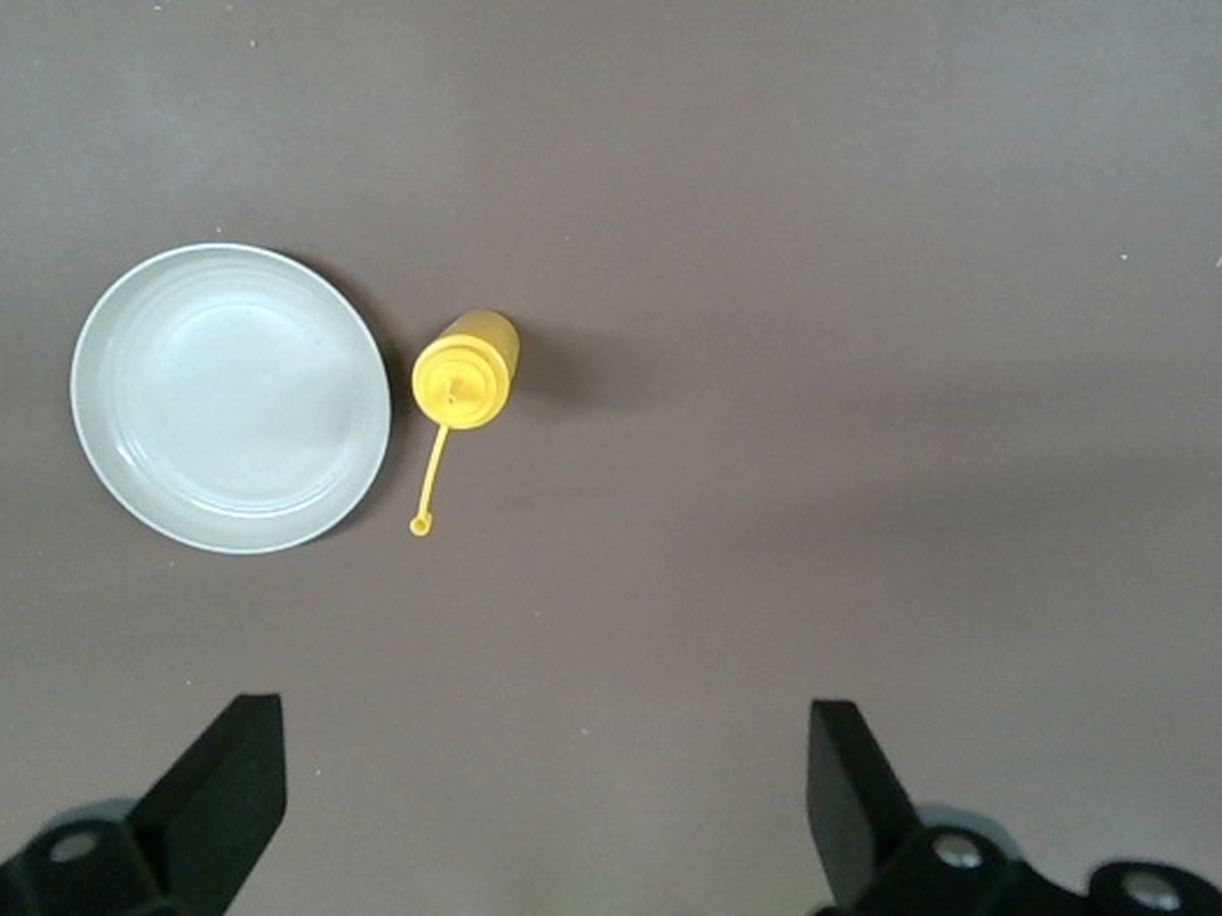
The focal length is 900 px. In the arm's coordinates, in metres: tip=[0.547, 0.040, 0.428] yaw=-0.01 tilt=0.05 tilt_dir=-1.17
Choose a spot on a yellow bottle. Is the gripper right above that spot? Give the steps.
Yellow bottle: pixel (464, 367)
Spot straight below the gripper: (576, 379)
Error right in the image ≈ -0.052 m
Error up in the image ≈ 0.028 m
Image right, in the arm's axes = (cos(yaw), sin(yaw)) = (cos(-0.01), sin(-0.01)) = (1.000, -0.010)
Image up, in the arm's axes = (-sin(yaw), cos(yaw)) = (0.010, 1.000)
Move = error right * image right + error up * image up = -0.052 * (1.000, -0.010) + 0.028 * (0.010, 1.000) = (-0.052, 0.029) m
New position = tip + move = (0.547, 0.040) + (-0.052, 0.029) = (0.495, 0.069) m
Distance to move = sqrt((-0.052)^2 + 0.029^2) = 0.060 m
Lined up (within 0.02 m)? 0.060 >= 0.02, so no
